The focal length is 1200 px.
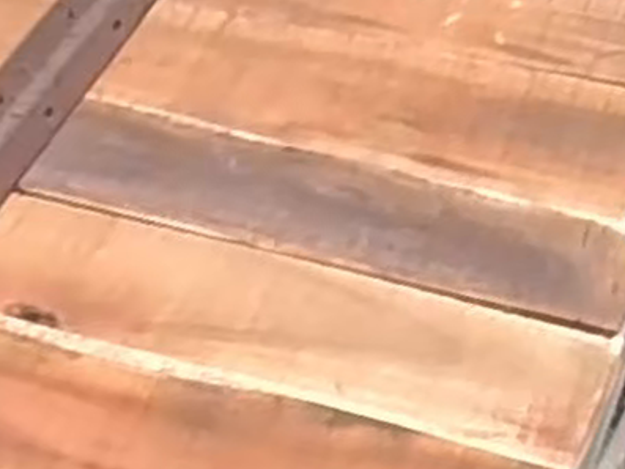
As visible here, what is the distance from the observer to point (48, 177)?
3.011 feet

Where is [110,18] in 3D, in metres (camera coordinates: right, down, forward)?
(-0.164, -0.179, 0.999)

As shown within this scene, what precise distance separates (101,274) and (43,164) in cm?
11.7

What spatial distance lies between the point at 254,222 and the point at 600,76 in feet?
0.930

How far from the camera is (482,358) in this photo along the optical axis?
758mm

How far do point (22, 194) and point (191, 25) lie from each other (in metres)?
0.205

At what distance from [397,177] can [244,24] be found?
222mm

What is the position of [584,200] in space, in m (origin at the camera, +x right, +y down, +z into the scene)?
(0.190, -0.023, 0.821)

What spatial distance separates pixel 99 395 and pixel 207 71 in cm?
29.7

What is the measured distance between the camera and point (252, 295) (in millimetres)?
823

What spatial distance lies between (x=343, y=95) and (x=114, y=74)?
19.0cm

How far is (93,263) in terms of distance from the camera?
2.839 feet

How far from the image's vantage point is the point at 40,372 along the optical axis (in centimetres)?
80.4

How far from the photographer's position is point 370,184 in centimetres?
86.5

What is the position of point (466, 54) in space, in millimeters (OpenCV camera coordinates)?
(122, -143, 935)

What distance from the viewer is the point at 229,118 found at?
928 mm

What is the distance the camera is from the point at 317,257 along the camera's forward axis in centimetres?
83.2

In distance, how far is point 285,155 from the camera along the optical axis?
0.898 metres
